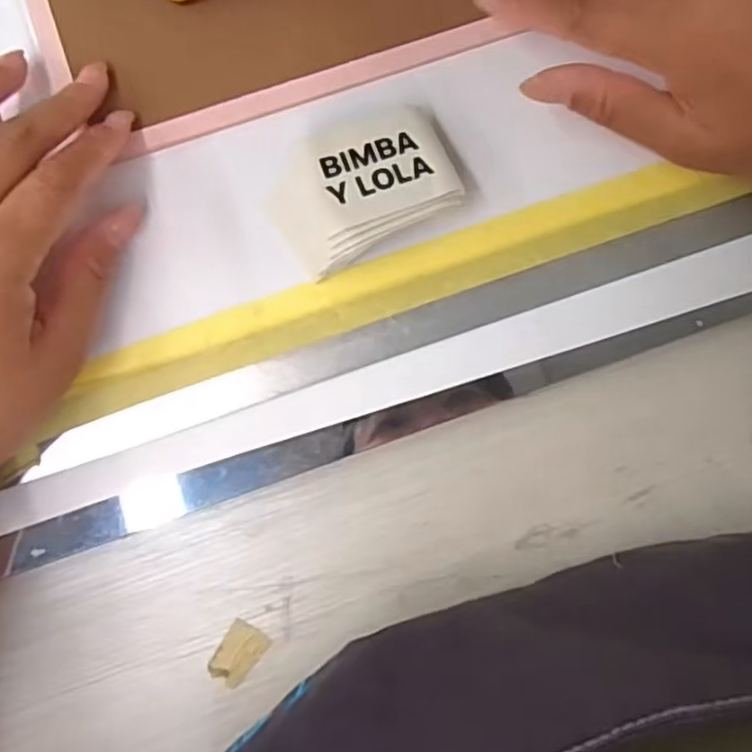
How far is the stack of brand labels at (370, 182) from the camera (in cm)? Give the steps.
Endpoints: (279, 229), (441, 138)
True size: about 7.2 cm
Apparent size = sqrt((441 - 279)^2 + (229 - 138)^2) = 186 px
Focal length: about 690 px
Depth = focal length * true size / apparent size = 690 * 7.2 / 186 = 26.7 cm
